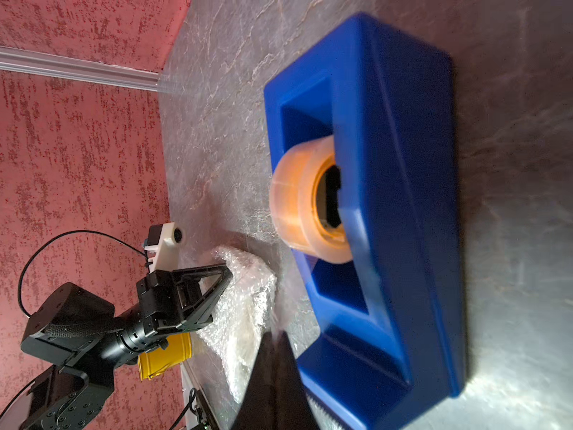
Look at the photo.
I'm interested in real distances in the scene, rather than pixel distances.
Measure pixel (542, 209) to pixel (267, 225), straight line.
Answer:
0.200 meters
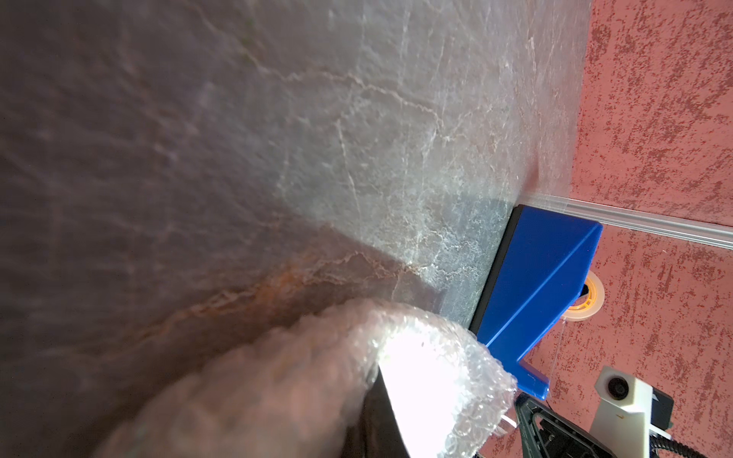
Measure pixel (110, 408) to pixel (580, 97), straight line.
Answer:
0.565 meters
